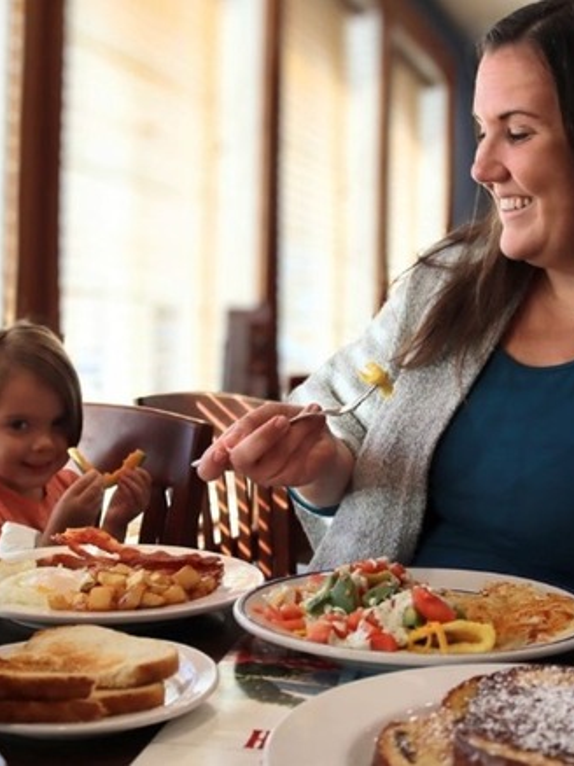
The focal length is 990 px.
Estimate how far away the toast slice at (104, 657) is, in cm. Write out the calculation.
Opposite edges: (26, 641), (173, 674)
Real size ≈ 8.0 cm
Apparent size = √((173 - 26)² + (674 - 641)²) = 151 px
Distance from the camera = focal length × real size / apparent size = 990 × 8.0 / 151 = 52.5 cm
